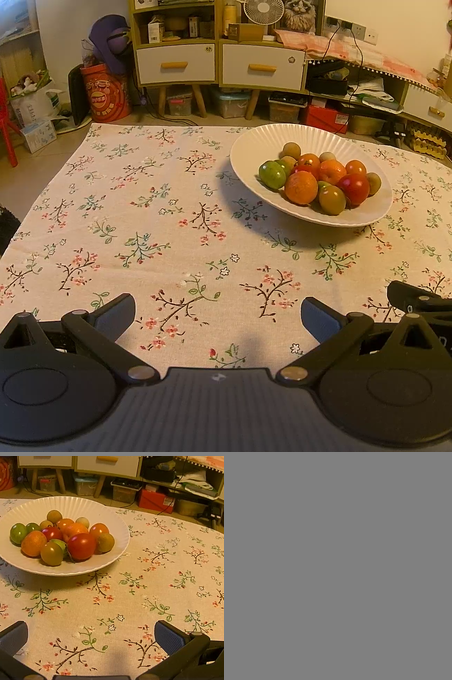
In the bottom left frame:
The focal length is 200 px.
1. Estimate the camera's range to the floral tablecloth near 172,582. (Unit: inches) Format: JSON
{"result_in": 11.2}
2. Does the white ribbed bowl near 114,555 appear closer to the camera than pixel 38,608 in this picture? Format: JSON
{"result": false}
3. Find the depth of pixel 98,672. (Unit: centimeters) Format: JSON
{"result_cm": 17.7}
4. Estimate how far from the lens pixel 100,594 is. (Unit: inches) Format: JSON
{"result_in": 9.9}
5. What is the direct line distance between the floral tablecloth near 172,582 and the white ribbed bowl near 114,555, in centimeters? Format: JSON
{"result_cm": 9.7}
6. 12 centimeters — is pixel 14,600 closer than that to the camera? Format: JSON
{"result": false}
